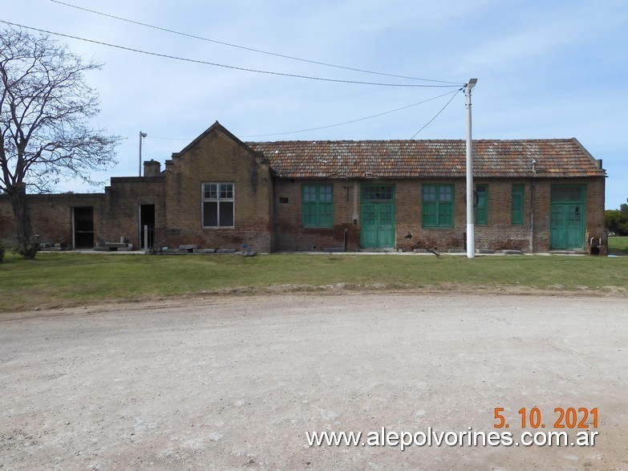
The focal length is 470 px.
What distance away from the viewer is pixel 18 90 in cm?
1947

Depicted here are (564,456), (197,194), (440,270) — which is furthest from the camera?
(197,194)

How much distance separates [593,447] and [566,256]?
20236 mm

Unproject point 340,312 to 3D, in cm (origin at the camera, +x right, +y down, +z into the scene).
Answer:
(50, 146, 899)

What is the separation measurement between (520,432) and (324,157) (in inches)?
885

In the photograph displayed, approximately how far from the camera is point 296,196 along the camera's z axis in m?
24.5

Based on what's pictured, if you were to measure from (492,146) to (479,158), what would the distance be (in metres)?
1.63

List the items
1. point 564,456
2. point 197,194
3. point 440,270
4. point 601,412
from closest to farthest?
point 564,456
point 601,412
point 440,270
point 197,194

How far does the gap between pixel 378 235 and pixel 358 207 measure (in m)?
1.78

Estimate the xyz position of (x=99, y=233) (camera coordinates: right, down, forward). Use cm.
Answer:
(-1110, -12, 2455)

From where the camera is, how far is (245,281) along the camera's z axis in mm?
12781

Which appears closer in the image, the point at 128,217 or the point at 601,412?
the point at 601,412

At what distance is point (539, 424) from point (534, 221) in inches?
875

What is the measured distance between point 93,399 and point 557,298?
32.4ft

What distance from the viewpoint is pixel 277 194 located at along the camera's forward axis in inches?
967

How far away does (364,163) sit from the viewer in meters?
25.0

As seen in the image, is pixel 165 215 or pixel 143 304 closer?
pixel 143 304

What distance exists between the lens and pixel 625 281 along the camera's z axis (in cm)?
1314

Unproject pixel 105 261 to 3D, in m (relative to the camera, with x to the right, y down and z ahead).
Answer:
(-7.90, 0.97, 17.94)

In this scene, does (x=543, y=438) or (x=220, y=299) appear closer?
(x=543, y=438)

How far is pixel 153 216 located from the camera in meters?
24.8

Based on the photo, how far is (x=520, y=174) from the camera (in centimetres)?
2378

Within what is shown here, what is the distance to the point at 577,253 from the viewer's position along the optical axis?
23.6m
